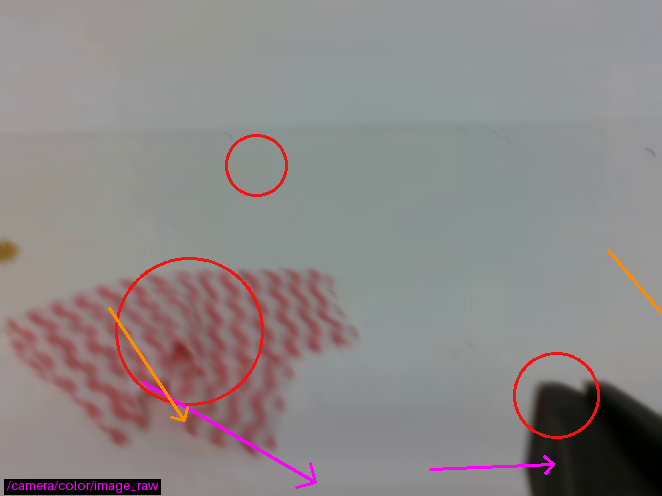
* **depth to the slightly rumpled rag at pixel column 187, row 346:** 34.4 centimetres.
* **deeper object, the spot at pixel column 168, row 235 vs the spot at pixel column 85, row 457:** The spot at pixel column 168, row 235.
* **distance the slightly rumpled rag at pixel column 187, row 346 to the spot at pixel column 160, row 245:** 12.2 centimetres.
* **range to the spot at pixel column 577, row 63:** 55.7 centimetres.
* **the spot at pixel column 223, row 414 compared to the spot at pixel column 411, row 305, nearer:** The spot at pixel column 223, row 414.
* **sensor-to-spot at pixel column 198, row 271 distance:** 42.0 centimetres.
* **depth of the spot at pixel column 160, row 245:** 44.4 centimetres.
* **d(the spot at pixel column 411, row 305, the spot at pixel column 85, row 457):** 20.2 centimetres.
